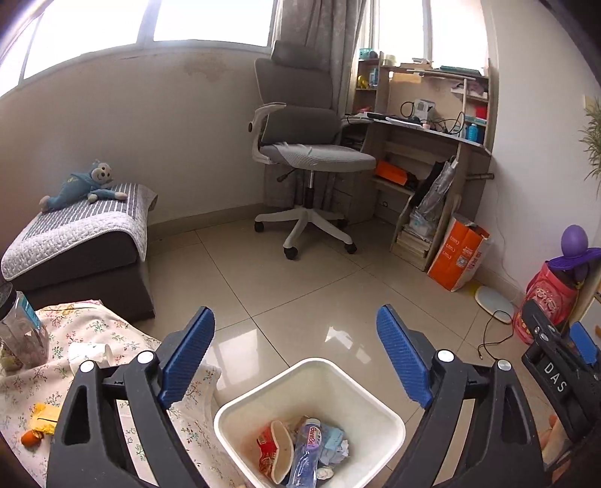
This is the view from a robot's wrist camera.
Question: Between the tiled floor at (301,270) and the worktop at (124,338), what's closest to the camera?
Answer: the worktop

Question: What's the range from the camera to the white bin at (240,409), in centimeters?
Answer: 28.1 cm

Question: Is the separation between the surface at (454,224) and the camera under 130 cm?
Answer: yep

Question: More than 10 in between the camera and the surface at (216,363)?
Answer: yep

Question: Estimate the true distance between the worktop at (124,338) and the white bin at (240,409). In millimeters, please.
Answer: 285 mm

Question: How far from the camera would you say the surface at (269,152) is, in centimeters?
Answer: 100.7 cm

